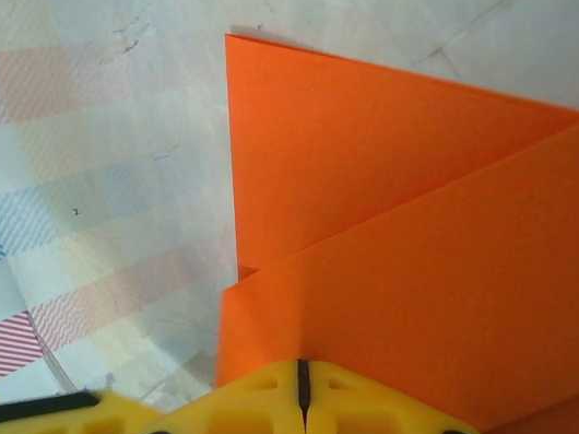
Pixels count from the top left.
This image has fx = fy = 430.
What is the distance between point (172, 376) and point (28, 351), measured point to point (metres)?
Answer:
0.592 m
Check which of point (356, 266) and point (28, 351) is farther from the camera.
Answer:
point (28, 351)
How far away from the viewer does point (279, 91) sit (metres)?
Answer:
0.070 m
